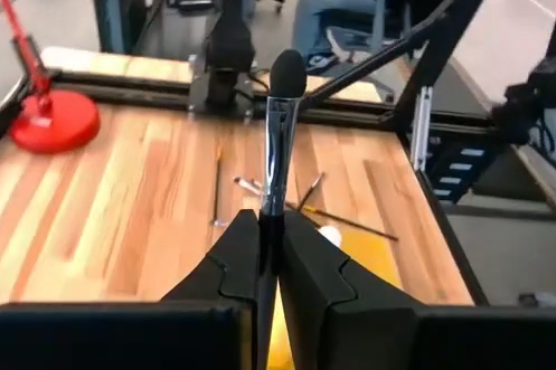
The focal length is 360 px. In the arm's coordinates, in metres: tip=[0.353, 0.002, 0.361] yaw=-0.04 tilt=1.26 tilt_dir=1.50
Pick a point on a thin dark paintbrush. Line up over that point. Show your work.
Thin dark paintbrush: at (276, 148)
Spot straight below the gripper: (268, 234)
Error right in the picture ≈ -0.002 m
Error up in the picture ≈ 0.005 m
Picture right, in the arm's axes = (cos(yaw), sin(yaw)) = (cos(-0.04), sin(-0.04)) = (0.999, -0.040)
Picture up, in the arm's axes = (-sin(yaw), cos(yaw)) = (0.040, 0.999)
Move = error right · picture right + error up · picture up = -0.002 · (0.999, -0.040) + 0.005 · (0.040, 0.999) = (-0.002, 0.005) m
Goal = tip + move = (0.353, 0.002) + (-0.002, 0.005) = (0.351, 0.007) m
Length of the move = √((-0.002)² + 0.005²) = 0.005 m
Already lined up (within 0.02 m)? 0.005 < 0.02, so yes
